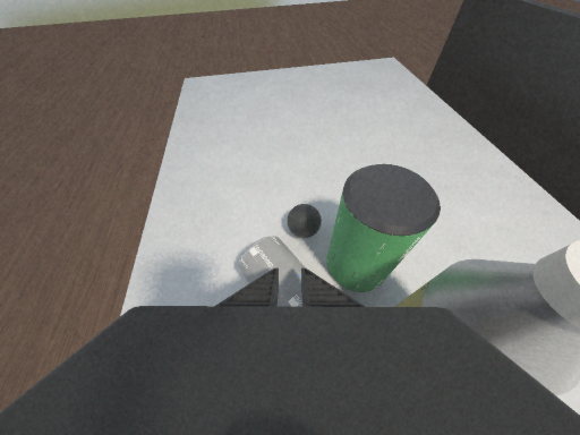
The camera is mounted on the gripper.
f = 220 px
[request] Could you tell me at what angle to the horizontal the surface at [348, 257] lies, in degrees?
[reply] 90
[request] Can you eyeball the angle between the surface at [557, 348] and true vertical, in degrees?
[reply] 29
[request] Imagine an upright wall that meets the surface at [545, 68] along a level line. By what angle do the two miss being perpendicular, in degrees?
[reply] 90
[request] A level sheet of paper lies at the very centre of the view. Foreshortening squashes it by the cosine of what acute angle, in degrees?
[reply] 36
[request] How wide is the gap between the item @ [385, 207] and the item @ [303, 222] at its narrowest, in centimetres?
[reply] 2
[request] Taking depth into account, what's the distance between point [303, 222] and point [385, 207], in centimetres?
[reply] 11
